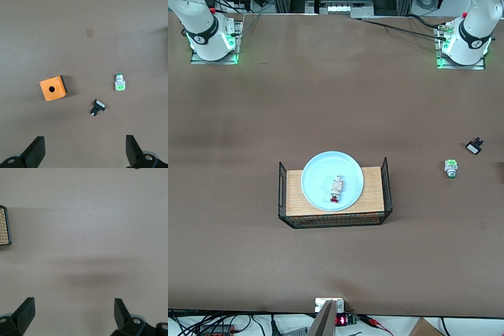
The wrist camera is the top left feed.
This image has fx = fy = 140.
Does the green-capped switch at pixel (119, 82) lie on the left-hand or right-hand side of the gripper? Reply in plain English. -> Easy: right.
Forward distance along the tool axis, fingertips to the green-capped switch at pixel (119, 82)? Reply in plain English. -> About 14.5 inches, forward only.
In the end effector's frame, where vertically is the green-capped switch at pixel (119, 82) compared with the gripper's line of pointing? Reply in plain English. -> That's 1.9 inches up, gripper frame.
